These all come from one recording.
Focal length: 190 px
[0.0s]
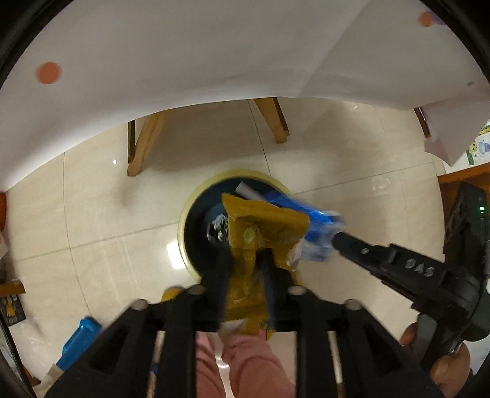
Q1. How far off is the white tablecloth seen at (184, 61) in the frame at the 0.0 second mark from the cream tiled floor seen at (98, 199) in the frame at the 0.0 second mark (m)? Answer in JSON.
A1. {"estimate_m": 0.632}

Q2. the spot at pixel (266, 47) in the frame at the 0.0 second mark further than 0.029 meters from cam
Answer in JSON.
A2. {"estimate": true}

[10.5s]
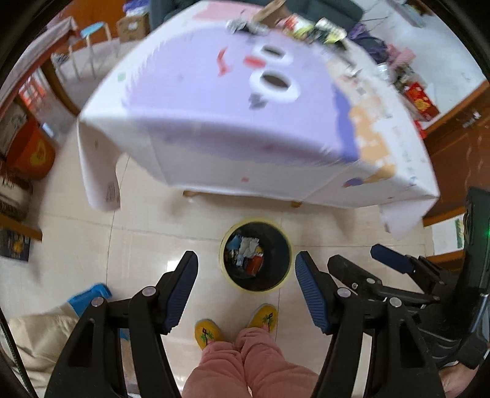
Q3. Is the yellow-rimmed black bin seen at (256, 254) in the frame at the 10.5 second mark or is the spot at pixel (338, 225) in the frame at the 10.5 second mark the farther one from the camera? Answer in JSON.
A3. {"estimate": "spot at pixel (338, 225) in the frame at the 10.5 second mark"}

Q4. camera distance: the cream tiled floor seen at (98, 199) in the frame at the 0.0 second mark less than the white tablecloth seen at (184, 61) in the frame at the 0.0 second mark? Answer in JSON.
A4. {"estimate": false}

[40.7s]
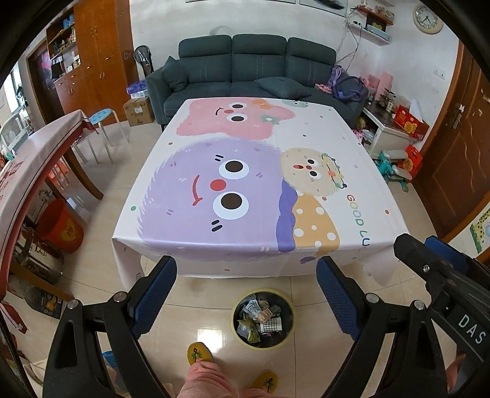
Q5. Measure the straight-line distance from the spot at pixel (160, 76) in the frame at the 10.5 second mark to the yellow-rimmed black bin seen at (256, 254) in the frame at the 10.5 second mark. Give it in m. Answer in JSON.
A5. {"estimate_m": 0.704}

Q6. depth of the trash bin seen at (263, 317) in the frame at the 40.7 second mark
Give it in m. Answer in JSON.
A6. {"estimate_m": 0.640}

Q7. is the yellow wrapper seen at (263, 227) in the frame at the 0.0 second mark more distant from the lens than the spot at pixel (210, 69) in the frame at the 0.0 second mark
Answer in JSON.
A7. {"estimate": true}

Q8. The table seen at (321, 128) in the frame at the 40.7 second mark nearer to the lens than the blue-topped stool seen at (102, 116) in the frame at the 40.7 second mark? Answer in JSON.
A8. {"estimate": true}

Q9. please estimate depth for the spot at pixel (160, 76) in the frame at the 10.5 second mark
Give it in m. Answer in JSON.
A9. {"estimate_m": 0.173}

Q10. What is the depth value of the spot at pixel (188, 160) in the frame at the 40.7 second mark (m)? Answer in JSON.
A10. {"estimate_m": 0.435}

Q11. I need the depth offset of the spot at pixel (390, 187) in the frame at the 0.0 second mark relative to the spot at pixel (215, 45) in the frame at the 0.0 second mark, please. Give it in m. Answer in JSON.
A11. {"estimate_m": 0.675}

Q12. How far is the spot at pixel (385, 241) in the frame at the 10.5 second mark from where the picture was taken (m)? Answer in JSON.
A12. {"estimate_m": 0.983}

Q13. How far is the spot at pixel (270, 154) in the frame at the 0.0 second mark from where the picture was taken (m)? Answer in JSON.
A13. {"estimate_m": 0.622}

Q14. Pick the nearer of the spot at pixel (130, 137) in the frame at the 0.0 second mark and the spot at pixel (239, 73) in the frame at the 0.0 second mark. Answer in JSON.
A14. {"estimate": "spot at pixel (239, 73) in the frame at the 0.0 second mark"}

